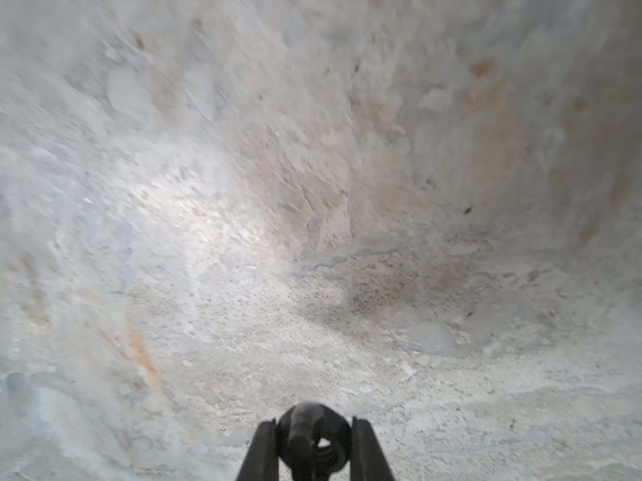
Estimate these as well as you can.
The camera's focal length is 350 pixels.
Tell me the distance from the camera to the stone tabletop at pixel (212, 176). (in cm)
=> roughly 10.8 cm
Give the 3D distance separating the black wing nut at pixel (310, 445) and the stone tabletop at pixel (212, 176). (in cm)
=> roughly 7.5 cm
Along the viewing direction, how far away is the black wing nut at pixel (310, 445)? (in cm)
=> roughly 8.3 cm
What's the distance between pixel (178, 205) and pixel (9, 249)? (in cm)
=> roughly 6.9 cm
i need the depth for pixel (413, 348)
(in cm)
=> roughly 12.5 cm
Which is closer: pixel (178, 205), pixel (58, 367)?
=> pixel (178, 205)
